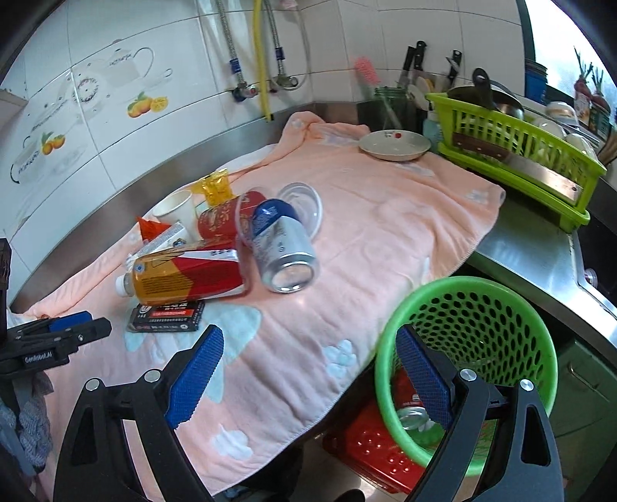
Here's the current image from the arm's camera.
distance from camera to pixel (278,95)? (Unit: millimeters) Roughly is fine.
About 576 mm.
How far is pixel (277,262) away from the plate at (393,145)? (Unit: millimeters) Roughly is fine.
About 500 mm.
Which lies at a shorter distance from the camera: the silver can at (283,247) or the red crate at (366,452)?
The silver can.
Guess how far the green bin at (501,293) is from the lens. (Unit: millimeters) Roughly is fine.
About 262 mm.
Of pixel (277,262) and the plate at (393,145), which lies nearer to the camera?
Pixel (277,262).
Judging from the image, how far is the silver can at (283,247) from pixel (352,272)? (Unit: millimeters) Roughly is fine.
About 95 mm.
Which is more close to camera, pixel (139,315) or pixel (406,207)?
Pixel (139,315).
